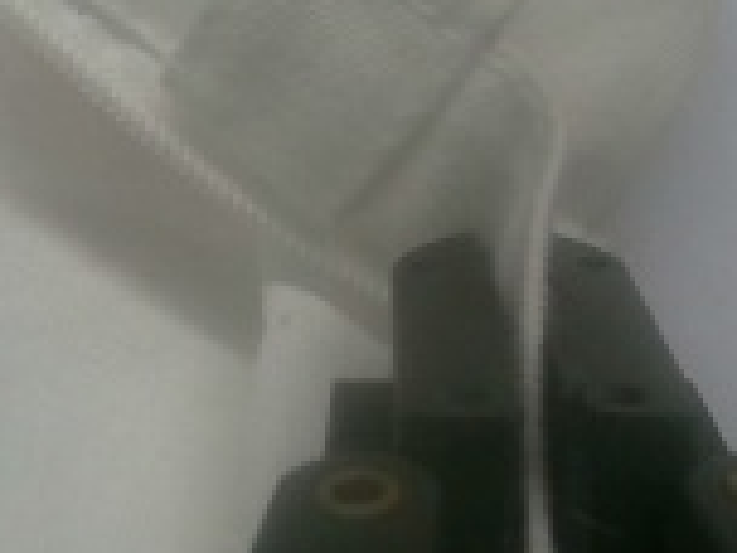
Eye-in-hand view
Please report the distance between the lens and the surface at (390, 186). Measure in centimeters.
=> 12.1 cm
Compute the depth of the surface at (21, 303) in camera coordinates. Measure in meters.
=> 0.144 m
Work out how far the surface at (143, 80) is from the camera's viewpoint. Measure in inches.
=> 5.0 in
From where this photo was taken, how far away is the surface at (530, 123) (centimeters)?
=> 11.4 cm
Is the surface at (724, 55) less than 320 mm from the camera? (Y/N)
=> Y
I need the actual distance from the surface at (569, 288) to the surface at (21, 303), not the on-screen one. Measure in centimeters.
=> 8.1 cm
